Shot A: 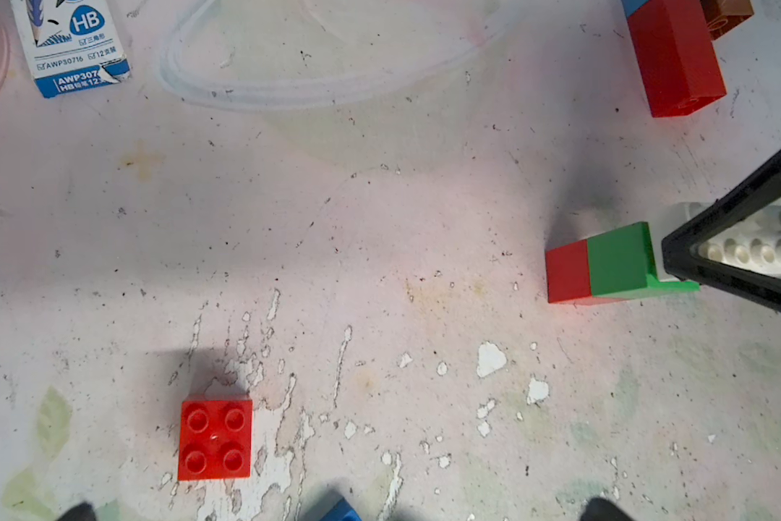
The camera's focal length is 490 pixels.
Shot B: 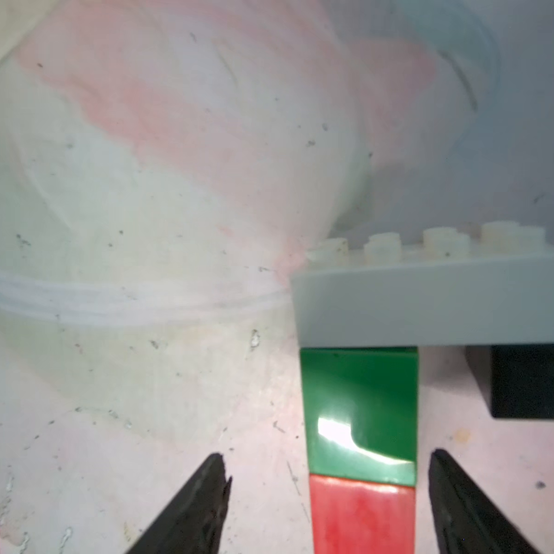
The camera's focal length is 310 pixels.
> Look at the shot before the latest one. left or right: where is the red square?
left
